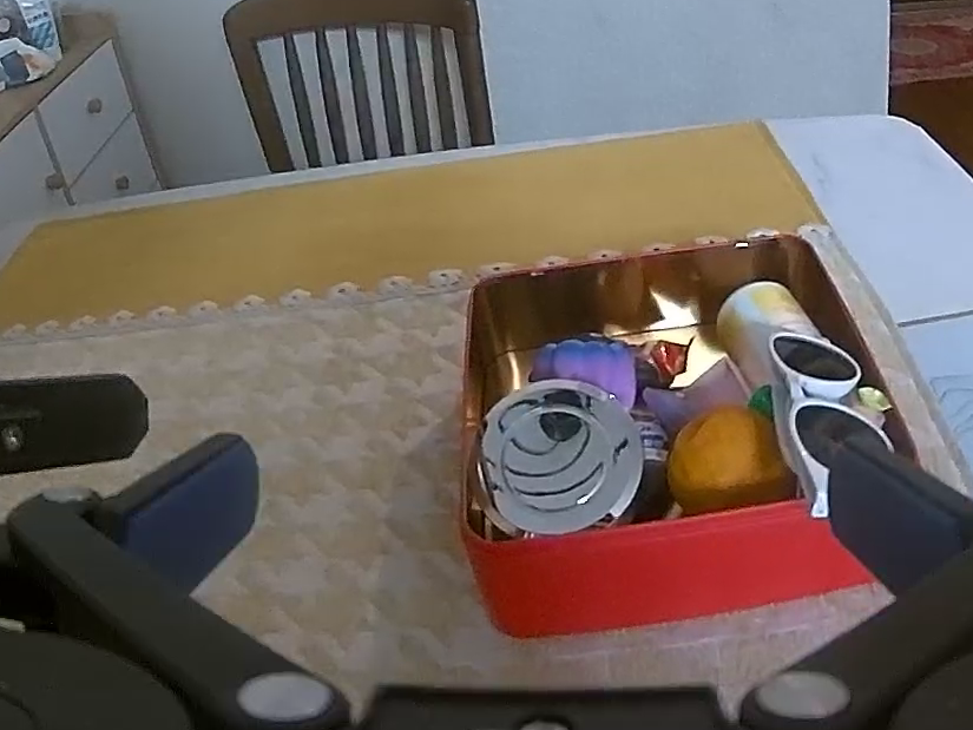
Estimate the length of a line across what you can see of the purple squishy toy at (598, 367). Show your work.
Physical size ≈ 4.9 cm
Edges: (537, 350), (638, 379)
Size in pixels = √((638 − 537)² + (379 − 350)²) = 105 px
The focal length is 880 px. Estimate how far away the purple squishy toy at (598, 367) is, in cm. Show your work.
Depth = focal length × physical size ÷ size in pixels = 880 × 4.9 ÷ 105 = 41.1 cm
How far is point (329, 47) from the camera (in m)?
1.315
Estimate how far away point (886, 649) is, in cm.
6.2
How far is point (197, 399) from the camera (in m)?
0.492
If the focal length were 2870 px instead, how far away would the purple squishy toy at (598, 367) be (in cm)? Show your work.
Depth = focal length × physical size ÷ size in pixels = 2870 × 4.9 ÷ 105 = 133.9 cm
